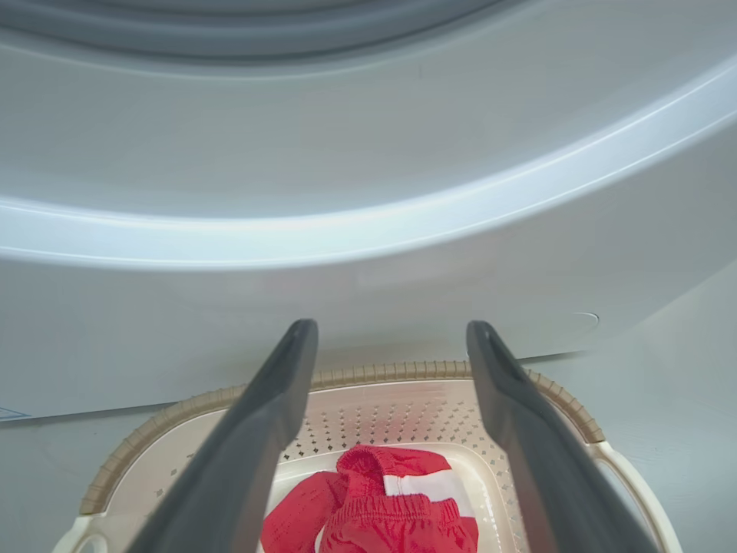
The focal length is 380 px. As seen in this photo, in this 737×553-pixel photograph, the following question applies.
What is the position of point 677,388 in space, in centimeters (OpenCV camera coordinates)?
(32.4, 11.7, 35.5)

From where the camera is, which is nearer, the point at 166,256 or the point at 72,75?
the point at 72,75

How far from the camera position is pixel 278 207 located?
0.154m

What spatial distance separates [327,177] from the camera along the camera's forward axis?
0.487ft

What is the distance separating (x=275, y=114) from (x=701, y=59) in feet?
0.477

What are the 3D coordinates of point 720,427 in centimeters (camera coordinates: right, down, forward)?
(35.7, 15.3, 33.3)

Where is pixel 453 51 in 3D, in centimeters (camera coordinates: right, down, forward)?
(2.7, -7.2, 11.9)

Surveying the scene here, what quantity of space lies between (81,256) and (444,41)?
0.145 metres

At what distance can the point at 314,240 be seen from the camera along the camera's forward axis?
0.524 ft

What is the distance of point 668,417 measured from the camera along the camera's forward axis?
0.336 m

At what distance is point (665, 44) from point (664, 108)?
25mm

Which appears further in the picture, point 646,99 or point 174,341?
point 174,341

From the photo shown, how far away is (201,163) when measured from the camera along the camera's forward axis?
0.137 metres

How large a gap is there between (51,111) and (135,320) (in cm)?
9.4

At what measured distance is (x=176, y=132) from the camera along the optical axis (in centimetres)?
12.8

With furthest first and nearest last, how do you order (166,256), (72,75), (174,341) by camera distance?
(174,341), (166,256), (72,75)

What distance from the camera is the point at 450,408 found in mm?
233

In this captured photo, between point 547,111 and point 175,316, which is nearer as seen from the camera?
point 547,111

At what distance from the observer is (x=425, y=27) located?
113 millimetres

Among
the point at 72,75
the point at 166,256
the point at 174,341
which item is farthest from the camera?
the point at 174,341

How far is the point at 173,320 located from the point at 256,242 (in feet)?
0.209

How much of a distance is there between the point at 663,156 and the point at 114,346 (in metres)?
0.268

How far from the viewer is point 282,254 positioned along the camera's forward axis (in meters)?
0.158
